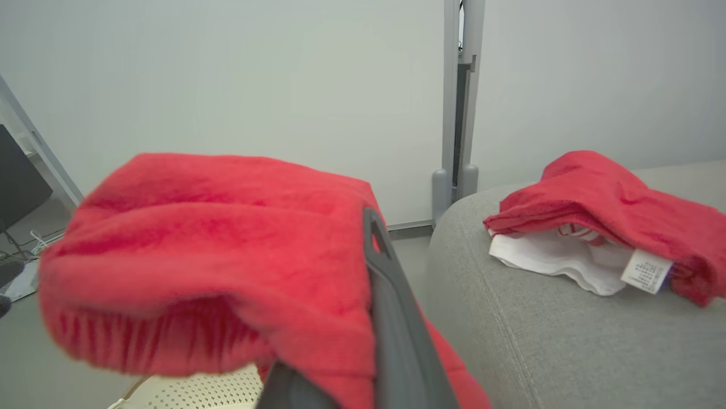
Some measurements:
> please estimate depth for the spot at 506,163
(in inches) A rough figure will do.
29in
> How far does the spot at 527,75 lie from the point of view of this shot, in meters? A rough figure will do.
0.60m
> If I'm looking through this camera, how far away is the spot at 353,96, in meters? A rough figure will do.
0.61m
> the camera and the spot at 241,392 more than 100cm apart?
No
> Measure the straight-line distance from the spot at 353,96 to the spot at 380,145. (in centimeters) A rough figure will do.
13cm
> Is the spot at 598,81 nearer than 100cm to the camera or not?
Yes
